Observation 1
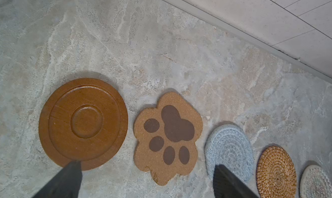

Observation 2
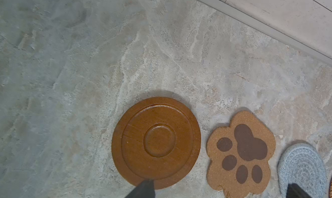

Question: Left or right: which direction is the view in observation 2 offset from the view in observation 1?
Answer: Left

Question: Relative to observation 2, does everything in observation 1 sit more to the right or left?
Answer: Left

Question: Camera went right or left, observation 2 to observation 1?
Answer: Right

